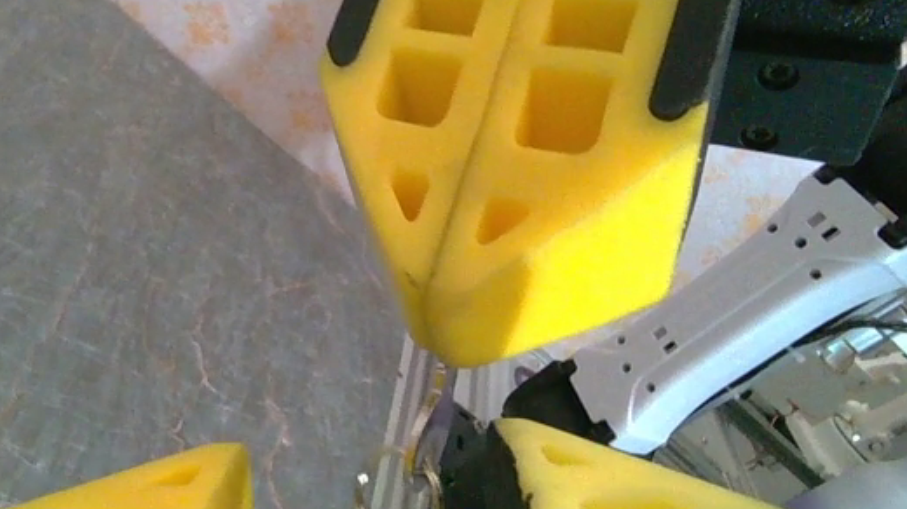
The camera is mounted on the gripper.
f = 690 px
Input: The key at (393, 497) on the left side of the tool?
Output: No.
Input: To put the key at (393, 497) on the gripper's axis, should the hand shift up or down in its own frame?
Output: Down.
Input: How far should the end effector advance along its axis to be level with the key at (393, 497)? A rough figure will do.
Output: 27 centimeters.
